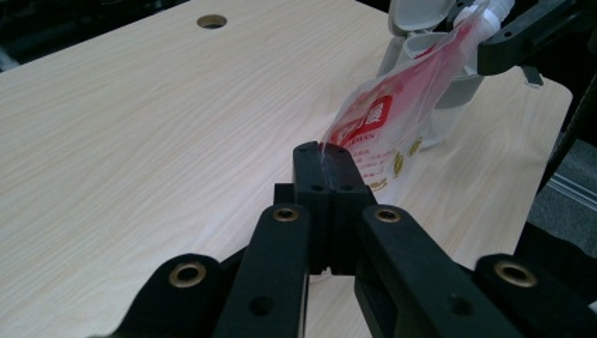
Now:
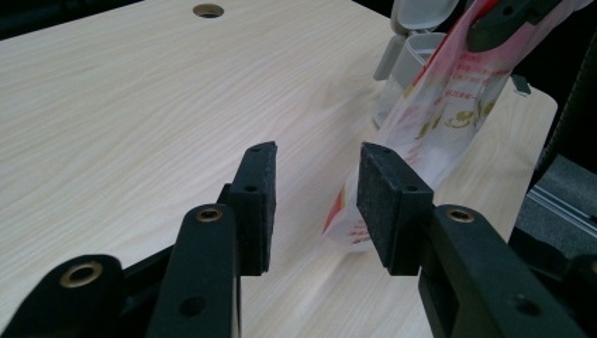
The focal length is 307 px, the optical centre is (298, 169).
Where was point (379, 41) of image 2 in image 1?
[382, 41]
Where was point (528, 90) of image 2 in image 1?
[540, 82]
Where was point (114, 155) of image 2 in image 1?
[125, 171]
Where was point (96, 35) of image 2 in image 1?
[106, 54]
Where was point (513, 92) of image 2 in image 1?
[523, 84]
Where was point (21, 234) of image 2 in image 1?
[43, 250]
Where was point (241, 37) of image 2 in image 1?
[244, 46]
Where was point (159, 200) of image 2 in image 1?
[169, 213]
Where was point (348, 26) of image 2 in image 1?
[351, 26]
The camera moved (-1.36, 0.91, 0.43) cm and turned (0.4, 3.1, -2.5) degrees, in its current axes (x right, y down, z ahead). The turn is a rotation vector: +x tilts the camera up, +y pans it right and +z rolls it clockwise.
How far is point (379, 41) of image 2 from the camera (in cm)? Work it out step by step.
In image 1: (382, 41)
Lens distortion: small
Corrected for the turn = (382, 41) rotated by (-0.4, -3.1, 2.5) degrees = (370, 49)
Disparity in x = 370 - 379 = -9 px, too small to triangulate
Estimated depth ~ 50.6 cm
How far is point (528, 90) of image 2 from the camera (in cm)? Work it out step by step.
In image 1: (540, 82)
Lens distortion: small
Corrected for the turn = (540, 82) rotated by (-0.4, -3.1, 2.5) degrees = (517, 98)
Disparity in x = 517 - 528 = -11 px
Pixels from centre = 517 - 298 = 219 px
Depth = (focal length * move right - pixels from centre * move ahead) / disparity = (307 * (-1.36) - 219 * 0.43) / (-11) = (-417.52 - 94.17) / (-11) = -511.69 / (-11) = 46.5 cm
